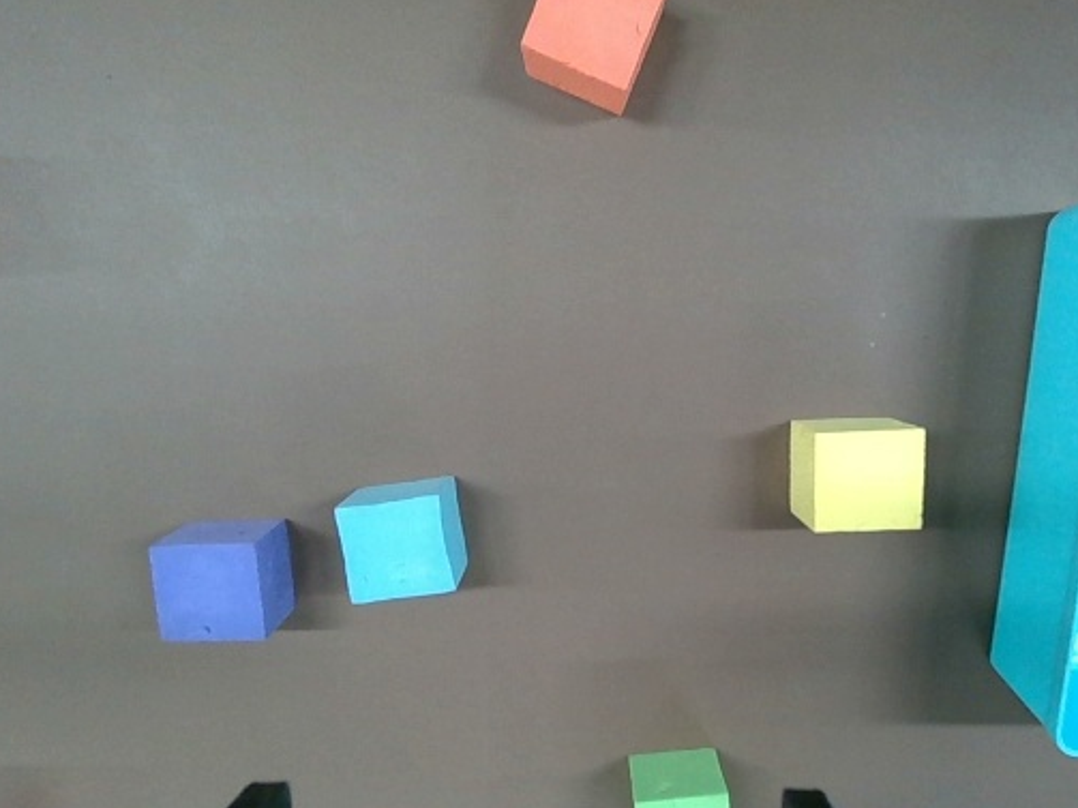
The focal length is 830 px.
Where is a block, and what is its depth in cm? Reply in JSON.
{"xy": [219, 575], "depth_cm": 48.3}
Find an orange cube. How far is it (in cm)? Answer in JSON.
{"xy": [586, 39], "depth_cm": 43.0}
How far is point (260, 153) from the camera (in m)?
0.490
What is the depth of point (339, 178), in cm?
49.4
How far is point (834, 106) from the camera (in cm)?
49.1
